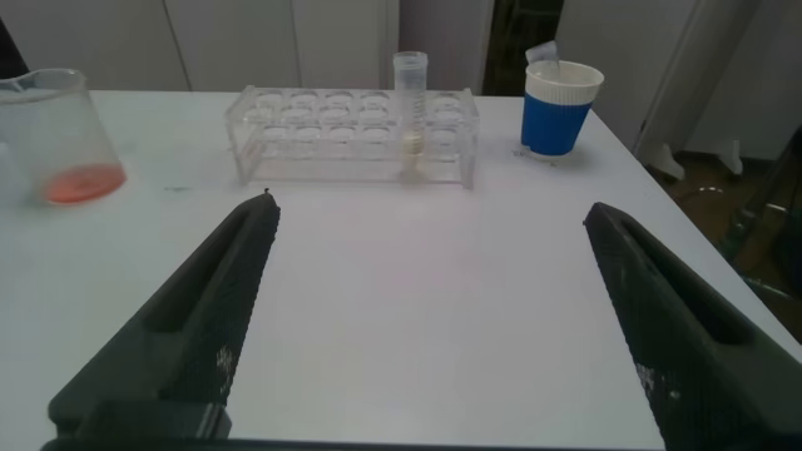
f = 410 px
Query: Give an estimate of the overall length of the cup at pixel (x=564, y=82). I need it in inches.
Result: Approx. 4.0 inches.
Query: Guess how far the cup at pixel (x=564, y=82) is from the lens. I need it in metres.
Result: Approx. 0.432 metres.
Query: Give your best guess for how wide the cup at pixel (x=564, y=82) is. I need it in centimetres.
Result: Approx. 6.3 centimetres.
